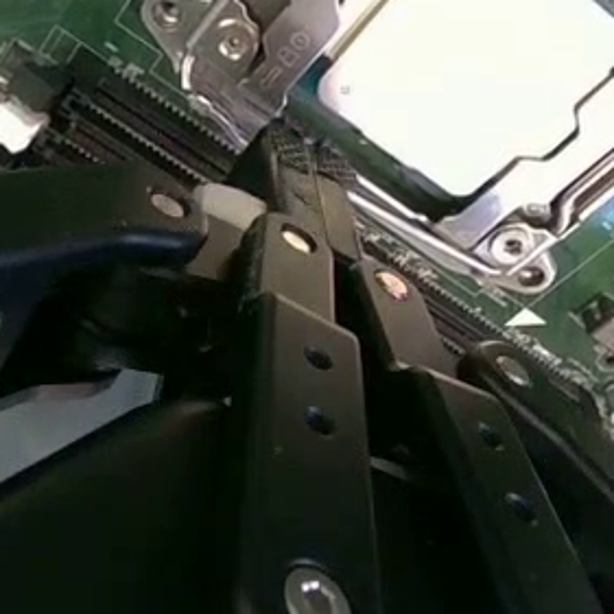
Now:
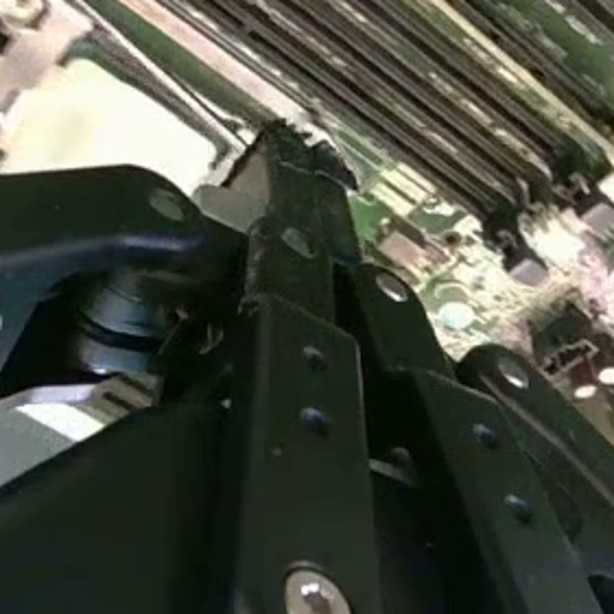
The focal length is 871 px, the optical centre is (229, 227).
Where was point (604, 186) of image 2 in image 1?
out of view
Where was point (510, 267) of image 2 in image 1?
out of view
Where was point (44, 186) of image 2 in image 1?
on the gripper
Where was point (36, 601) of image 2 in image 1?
on the gripper
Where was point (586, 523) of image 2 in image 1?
on the gripper
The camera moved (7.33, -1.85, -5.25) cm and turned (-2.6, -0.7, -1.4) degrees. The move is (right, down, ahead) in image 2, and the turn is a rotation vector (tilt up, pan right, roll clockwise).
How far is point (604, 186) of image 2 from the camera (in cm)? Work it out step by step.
In image 1: out of view, so can't triangulate
Depth by eye ≈ 18.1 cm
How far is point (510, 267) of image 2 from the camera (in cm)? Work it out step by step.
In image 1: out of view, so can't triangulate
Depth by eye ≈ 19.0 cm
